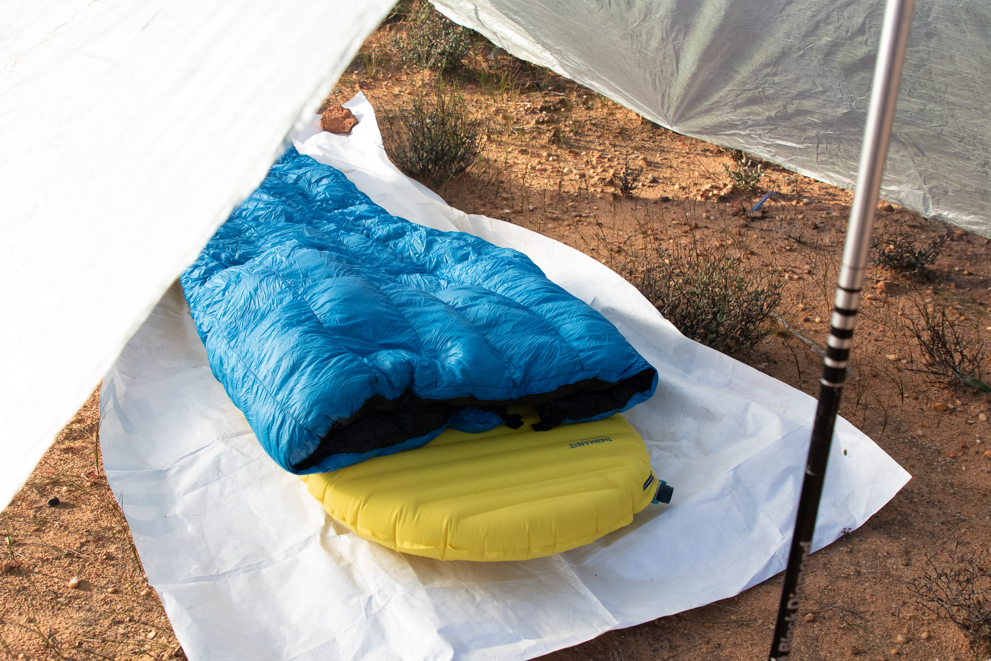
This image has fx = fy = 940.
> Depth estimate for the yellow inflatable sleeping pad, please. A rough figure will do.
Close to 1.4 m.
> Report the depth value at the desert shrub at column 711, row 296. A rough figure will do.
It's about 1.9 m away.
